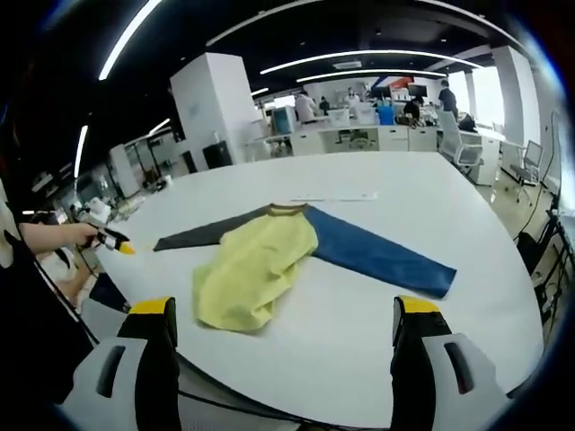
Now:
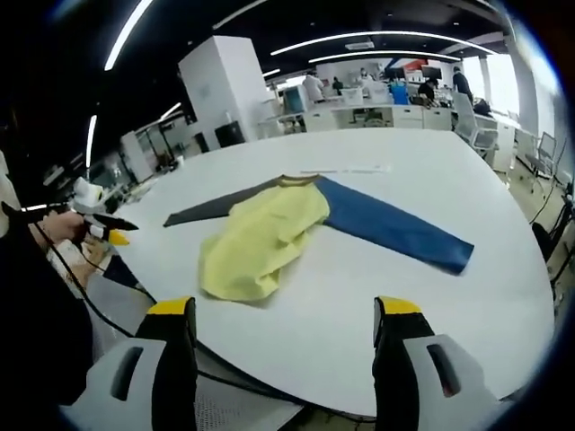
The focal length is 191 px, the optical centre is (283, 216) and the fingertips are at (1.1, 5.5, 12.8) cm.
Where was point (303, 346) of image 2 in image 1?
[299, 370]
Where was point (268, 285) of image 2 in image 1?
[263, 316]
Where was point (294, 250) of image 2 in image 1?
[285, 282]
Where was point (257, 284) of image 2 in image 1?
[252, 315]
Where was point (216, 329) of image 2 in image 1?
[213, 356]
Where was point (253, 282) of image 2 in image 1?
[249, 313]
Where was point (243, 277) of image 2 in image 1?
[238, 307]
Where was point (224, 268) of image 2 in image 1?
[218, 298]
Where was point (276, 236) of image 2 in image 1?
[267, 268]
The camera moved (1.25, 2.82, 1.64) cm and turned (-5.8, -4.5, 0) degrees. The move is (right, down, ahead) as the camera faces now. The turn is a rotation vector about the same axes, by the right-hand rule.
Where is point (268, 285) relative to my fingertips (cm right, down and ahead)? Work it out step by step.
In image 1: (263, 316)
Lens distortion: too large to triangulate
Depth ≈ 28.4 cm
Right of the camera ≈ -2.3 cm
Down from the camera ≈ 10.9 cm
From the fingertips = (right, down, depth) − fingertips = (-2.3, 10.9, 28.4) − (1.1, 5.5, 12.8) = (-3.4, 5.4, 15.6) cm
Would closing now pinch that exact spot? no
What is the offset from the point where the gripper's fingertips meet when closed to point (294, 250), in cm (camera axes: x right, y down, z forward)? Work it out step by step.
In image 1: (285, 282)
Lens distortion: too large to triangulate
Depth ≈ 33.2 cm
Right of the camera = (x − centre x) × depth / focal length = (294 − 283) × 33.2 / 191 = 1.9 cm
Down from the camera = (y − centre y) × depth / focal length = (250 − 216) × 33.2 / 191 = 5.9 cm
From the fingertips = (right, down, depth) − fingertips = (1.9, 5.9, 33.2) − (1.1, 5.5, 12.8) = (0.8, 0.4, 20.4) cm
Would closing now pinch that exact spot? no
